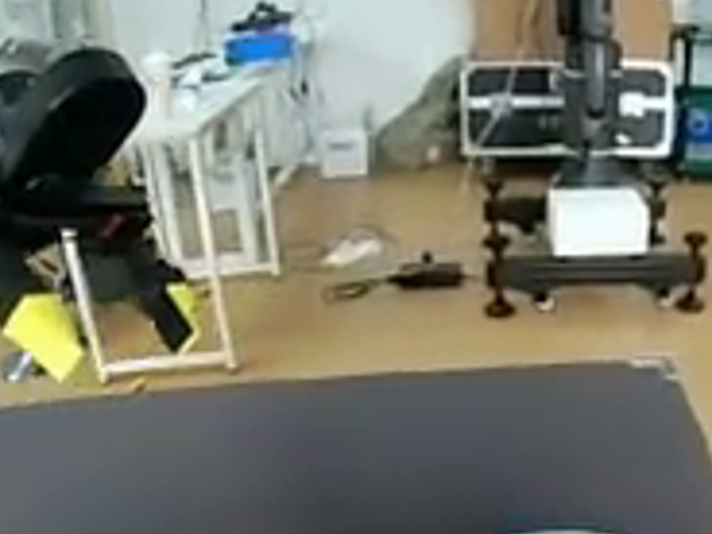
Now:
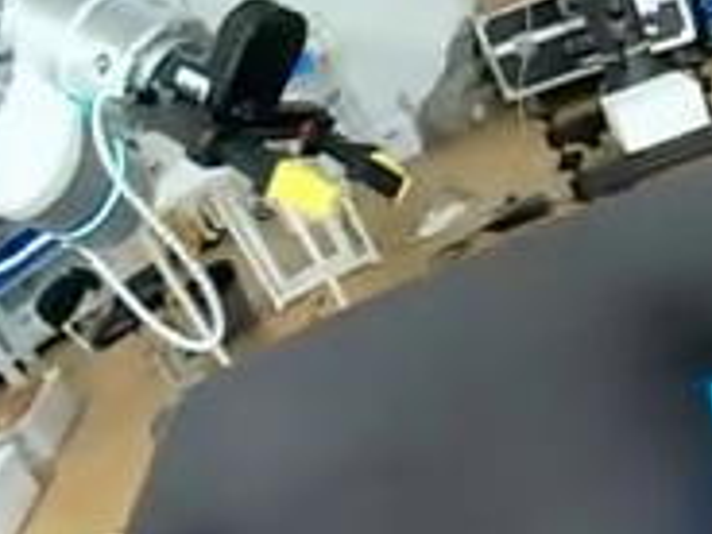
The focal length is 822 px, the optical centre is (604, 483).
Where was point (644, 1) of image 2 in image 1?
[630, 103]
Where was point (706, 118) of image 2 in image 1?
[644, 245]
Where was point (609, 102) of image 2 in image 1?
[555, 196]
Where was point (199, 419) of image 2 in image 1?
out of view
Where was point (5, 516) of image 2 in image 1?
out of view
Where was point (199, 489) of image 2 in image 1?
out of view
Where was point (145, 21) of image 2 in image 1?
out of view
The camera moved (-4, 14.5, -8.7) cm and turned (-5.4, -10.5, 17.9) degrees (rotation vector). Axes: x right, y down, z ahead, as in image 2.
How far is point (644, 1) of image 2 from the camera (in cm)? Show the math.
Same point in image 1: (630, 103)
Lens distortion: too large to triangulate
Depth by eye: about 309.0 cm
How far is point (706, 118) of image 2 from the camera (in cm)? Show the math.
Same point in image 1: (644, 245)
Lens distortion: too large to triangulate
Depth by eye: about 245.5 cm
